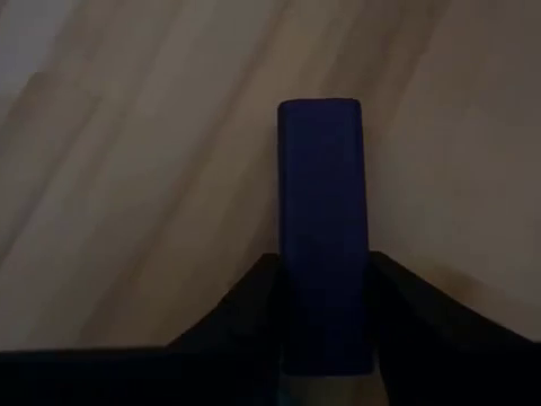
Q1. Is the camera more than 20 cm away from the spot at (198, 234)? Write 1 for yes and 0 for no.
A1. 0

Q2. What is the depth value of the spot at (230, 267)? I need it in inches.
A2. 4.1

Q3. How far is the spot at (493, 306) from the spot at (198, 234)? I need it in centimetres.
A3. 8.6

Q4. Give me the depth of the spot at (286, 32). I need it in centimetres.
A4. 11.5

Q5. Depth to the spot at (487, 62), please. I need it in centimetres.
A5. 11.0

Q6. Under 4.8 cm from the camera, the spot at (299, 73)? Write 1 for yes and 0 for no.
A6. 0

